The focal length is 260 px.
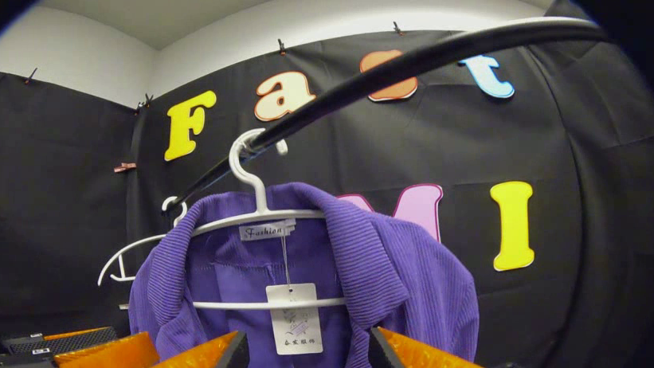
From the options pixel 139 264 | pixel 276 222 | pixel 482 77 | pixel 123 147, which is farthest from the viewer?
pixel 123 147

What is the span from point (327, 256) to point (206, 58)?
71.43 inches

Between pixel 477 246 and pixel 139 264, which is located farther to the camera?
pixel 139 264

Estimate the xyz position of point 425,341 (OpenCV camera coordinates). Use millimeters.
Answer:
(92, 151, 172)

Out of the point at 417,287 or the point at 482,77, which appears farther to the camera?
the point at 482,77

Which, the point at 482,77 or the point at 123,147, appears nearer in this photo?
the point at 482,77

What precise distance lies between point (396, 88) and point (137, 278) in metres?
0.860

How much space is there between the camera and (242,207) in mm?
232

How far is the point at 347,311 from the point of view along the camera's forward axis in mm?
201

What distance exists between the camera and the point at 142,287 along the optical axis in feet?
0.654

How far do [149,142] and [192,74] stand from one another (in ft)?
2.562

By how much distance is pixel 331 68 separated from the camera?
0.849 meters

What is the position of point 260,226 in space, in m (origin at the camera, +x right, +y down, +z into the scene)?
(-0.059, 0.043, 0.222)

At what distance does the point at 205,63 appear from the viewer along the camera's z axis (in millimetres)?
1422

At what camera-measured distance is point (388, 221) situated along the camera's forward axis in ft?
0.706

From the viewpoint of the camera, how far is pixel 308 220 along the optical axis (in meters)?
0.223

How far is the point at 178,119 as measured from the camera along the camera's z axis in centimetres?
95.4

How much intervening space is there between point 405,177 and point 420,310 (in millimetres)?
552

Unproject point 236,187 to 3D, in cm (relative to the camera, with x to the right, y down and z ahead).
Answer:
(-29.5, 0.9, 79.9)

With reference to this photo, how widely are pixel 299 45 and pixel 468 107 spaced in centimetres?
69.5

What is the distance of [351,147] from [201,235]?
590mm

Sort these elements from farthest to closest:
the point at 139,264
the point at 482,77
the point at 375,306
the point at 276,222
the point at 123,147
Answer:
the point at 123,147
the point at 139,264
the point at 482,77
the point at 276,222
the point at 375,306

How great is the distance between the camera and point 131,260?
31.38 inches
